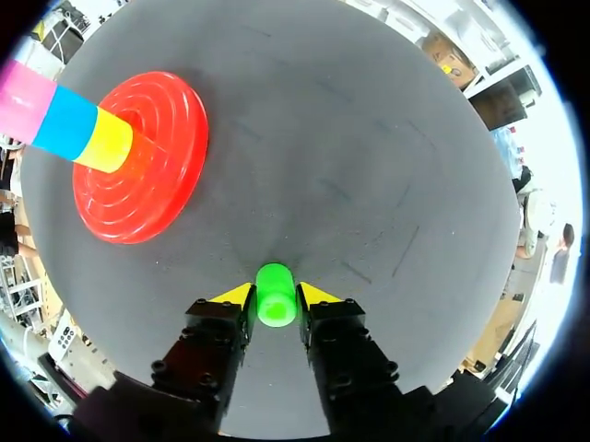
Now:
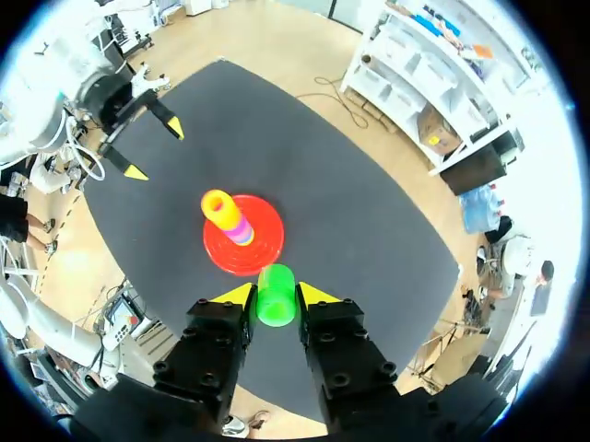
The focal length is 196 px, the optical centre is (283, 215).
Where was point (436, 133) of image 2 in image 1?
[447, 61]
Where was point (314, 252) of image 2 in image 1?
[283, 162]
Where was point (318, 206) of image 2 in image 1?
[284, 67]
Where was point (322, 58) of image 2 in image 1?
out of view
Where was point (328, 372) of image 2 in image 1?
on the gripper
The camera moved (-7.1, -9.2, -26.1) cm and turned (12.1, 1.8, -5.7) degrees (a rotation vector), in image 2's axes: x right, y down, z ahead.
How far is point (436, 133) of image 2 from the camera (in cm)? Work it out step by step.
In image 1: (447, 61)
Lens distortion: too large to triangulate
Estimated depth ≈ 100.9 cm
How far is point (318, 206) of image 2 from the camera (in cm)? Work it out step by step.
In image 1: (284, 67)
Lens distortion: too large to triangulate
Estimated depth ≈ 44.2 cm
